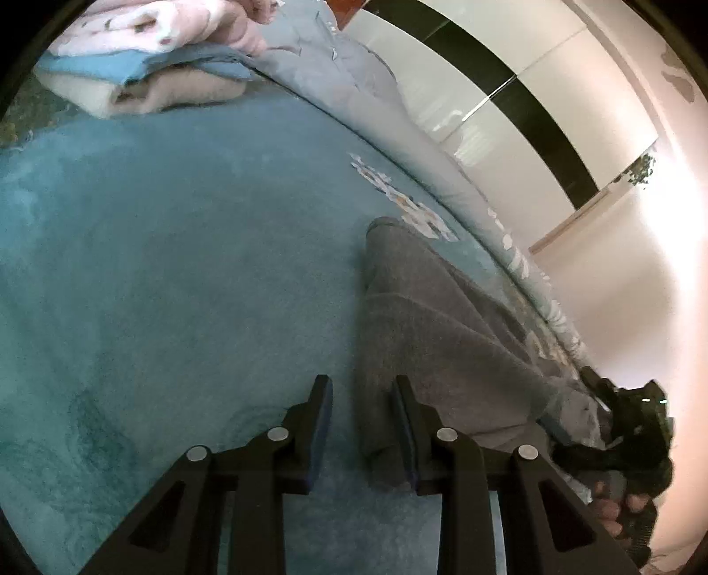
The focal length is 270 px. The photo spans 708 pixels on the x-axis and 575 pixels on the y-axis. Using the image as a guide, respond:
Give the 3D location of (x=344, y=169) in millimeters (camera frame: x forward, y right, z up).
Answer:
(322, -18, 186)

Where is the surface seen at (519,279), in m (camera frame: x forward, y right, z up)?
(0.606, 0.411, 0.080)

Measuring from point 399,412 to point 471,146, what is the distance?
6.193 ft

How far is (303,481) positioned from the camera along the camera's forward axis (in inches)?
2.55

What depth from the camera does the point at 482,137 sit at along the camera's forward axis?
1.375 metres

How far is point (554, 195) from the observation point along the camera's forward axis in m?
1.449

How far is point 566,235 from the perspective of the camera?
2.827m

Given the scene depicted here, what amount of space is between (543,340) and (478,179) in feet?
4.824

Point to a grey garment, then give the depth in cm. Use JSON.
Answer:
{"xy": [441, 336], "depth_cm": 15.8}

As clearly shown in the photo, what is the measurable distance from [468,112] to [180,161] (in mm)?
1831

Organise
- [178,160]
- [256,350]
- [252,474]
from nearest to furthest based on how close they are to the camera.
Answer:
1. [252,474]
2. [256,350]
3. [178,160]

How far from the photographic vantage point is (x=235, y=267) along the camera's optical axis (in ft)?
0.434

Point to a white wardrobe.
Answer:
(531,88)

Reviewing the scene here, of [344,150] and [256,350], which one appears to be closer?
[256,350]

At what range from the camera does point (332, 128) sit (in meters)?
0.409

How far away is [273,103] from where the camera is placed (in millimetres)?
324

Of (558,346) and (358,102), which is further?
(558,346)

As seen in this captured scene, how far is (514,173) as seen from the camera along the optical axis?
57.44 inches

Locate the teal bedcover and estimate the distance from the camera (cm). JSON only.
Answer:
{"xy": [176, 288], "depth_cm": 10.3}

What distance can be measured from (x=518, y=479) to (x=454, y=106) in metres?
1.910
